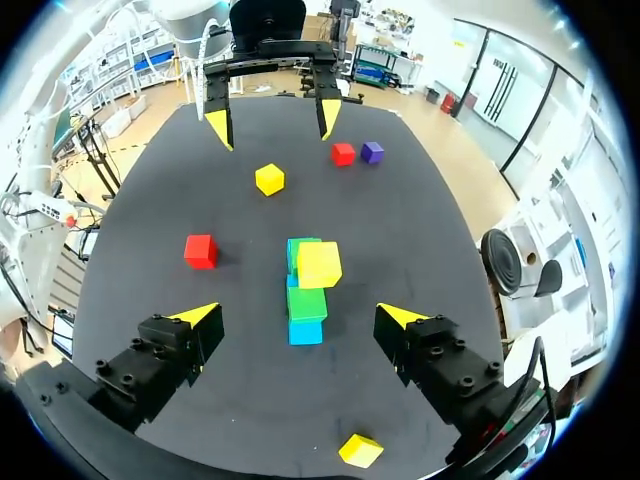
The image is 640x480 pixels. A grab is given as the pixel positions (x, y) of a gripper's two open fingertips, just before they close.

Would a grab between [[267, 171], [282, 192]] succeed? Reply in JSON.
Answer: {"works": true}

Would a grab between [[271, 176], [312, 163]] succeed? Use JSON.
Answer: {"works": false, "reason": "finger_hits_object"}

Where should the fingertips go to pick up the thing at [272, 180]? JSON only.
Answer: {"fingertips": [[252, 176], [284, 193]]}

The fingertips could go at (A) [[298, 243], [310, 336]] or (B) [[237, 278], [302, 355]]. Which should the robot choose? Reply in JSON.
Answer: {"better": "A", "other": "misses"}

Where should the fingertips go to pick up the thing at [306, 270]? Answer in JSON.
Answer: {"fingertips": [[269, 304], [350, 269]]}

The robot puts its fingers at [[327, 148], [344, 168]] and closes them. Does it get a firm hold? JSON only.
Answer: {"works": true}

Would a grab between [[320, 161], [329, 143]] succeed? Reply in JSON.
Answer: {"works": false, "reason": "slips"}

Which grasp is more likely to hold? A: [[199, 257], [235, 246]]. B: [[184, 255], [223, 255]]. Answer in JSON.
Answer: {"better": "B", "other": "finger_hits_object"}

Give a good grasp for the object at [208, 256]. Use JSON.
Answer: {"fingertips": [[187, 273], [219, 238]]}

